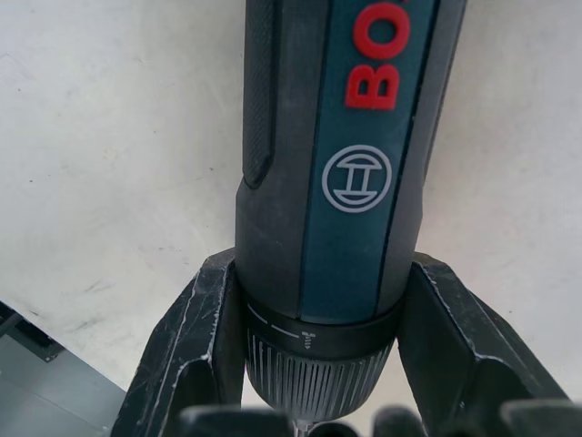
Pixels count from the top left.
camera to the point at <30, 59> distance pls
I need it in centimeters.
Approx. 7.9 cm
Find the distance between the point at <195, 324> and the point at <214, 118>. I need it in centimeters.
Approx. 4.7 cm
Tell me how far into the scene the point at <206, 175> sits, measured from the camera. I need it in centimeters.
Approx. 9.2 cm
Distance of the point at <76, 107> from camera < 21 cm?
Yes
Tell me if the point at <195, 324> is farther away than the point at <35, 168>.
No
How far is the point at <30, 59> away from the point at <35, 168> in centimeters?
Approx. 2.7 cm
